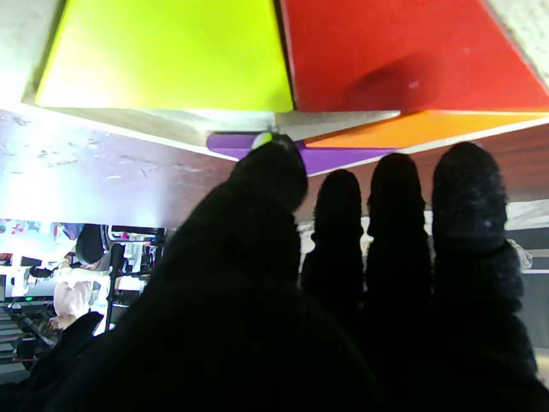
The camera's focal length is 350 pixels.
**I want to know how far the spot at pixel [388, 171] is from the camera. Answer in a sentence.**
The distance from the camera to the spot at pixel [388, 171] is 12.0 centimetres.

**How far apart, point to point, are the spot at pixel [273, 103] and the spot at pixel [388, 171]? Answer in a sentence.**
The actual distance between the spot at pixel [273, 103] and the spot at pixel [388, 171] is close to 4.7 centimetres.

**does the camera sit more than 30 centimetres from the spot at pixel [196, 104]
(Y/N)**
N.

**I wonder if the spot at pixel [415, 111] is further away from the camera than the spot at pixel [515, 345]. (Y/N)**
Y.

